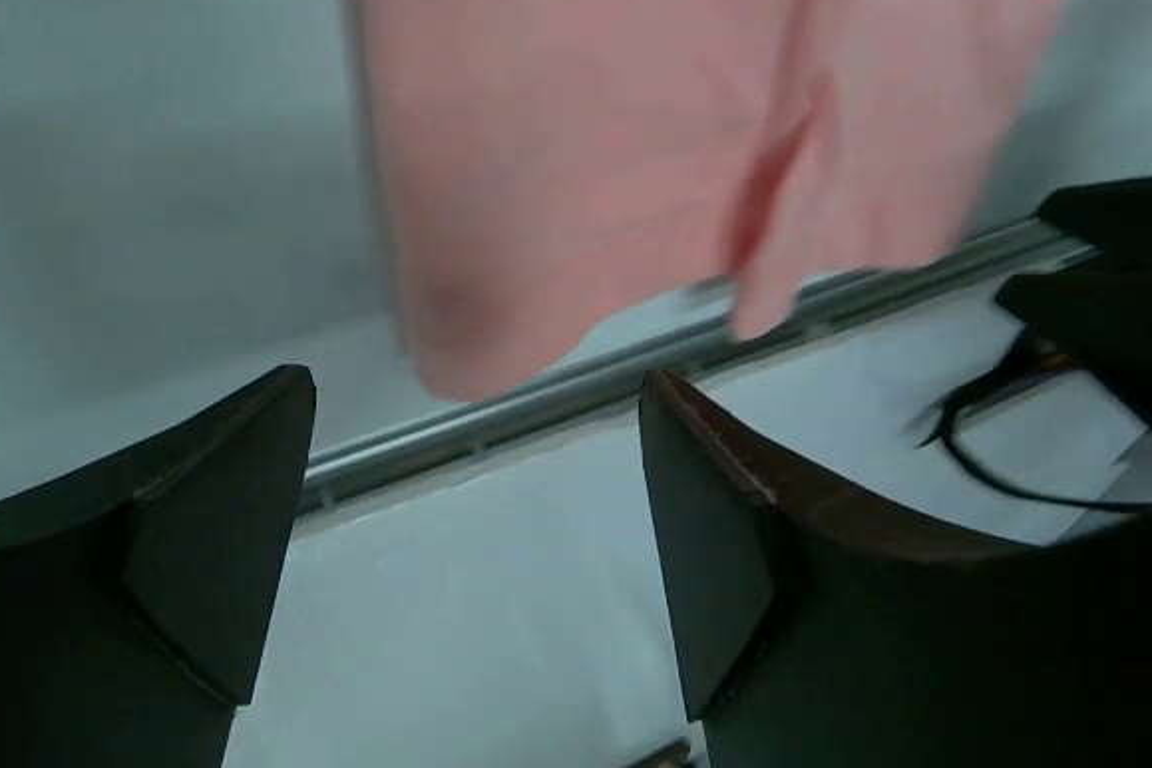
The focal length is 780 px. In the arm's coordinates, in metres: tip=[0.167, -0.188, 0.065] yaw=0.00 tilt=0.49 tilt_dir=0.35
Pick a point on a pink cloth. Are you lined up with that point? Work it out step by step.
Pink cloth: pixel (689, 46)
Where the gripper would land: (375, 232)
Offset right in the picture ≈ 0.083 m
Offset up in the picture ≈ 0.032 m
Picture right, in the arm's axes = (cos(yaw), sin(yaw)) = (cos(0.00), sin(0.00)) = (1.000, 0.000)
Picture up, in the arm's axes = (-sin(yaw), cos(yaw)) = (0.000, 1.000)
Move = offset right · picture right + offset up · picture up = 0.083 · (1.000, 0.000) + 0.032 · (0.000, 1.000) = (0.083, 0.032) m
New position = tip + move = (0.167, -0.188) + (0.083, 0.032) = (0.250, -0.156) m
Length of the move = √(0.083² + 0.032²) = 0.089 m
Lined up (within 0.02 m)? 0.089 ≥ 0.02, so no
